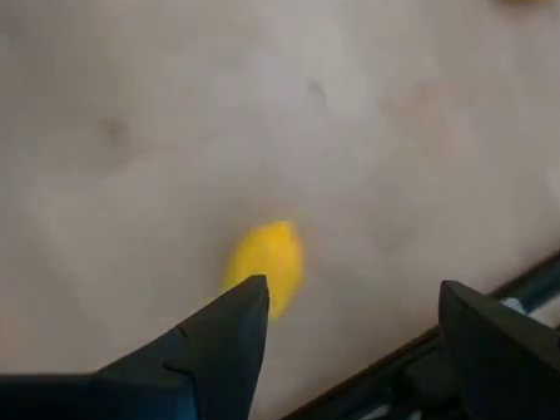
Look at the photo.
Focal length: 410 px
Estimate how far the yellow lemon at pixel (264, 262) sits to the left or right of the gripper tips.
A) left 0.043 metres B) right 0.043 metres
A)
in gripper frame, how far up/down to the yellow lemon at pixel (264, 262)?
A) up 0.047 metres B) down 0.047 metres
B)
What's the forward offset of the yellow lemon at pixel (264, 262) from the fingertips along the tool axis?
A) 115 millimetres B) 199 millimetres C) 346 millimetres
A)
